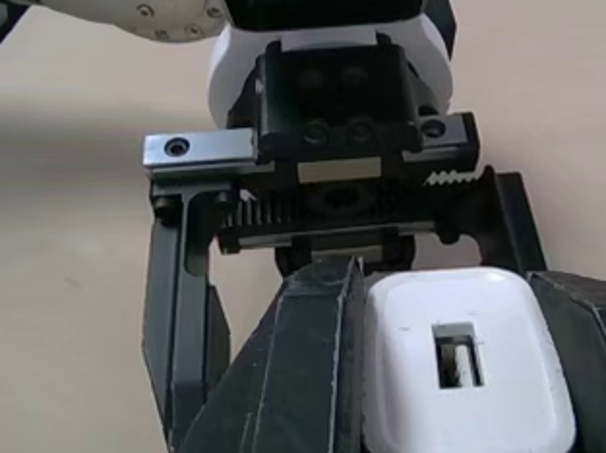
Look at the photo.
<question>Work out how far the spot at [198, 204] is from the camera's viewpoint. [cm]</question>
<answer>17.6 centimetres</answer>
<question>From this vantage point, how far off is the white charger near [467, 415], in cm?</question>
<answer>7.5 centimetres</answer>
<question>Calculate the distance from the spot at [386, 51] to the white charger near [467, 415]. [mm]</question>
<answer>115 millimetres</answer>
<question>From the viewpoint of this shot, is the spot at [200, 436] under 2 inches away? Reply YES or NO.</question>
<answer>NO</answer>
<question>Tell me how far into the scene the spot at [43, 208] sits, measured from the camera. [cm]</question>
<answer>29.2 centimetres</answer>
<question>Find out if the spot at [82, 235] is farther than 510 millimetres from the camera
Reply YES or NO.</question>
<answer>NO</answer>
